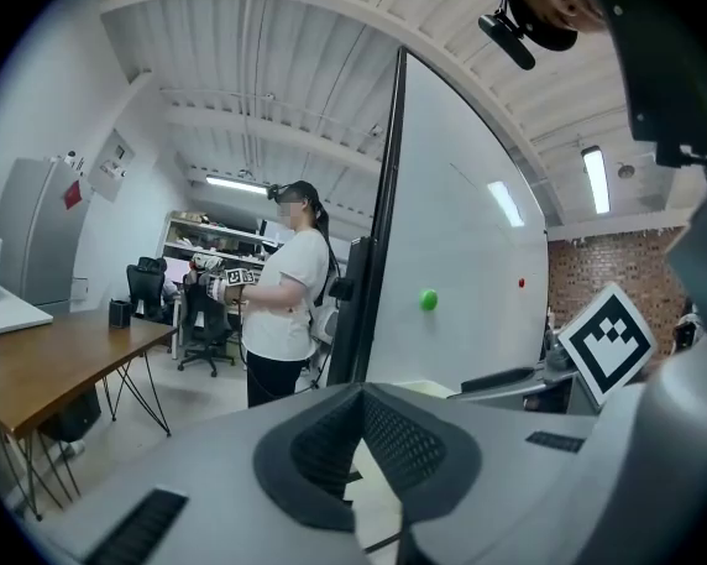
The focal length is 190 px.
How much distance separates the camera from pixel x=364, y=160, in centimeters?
About 235.3 cm.
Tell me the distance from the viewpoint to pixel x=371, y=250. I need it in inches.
About 8.3 in.
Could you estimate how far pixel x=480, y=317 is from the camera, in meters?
About 0.343 m.
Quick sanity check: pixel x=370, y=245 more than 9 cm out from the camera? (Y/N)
Y.
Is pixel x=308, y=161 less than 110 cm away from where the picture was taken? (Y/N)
N.
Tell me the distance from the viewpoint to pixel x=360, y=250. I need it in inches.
About 8.2 in.
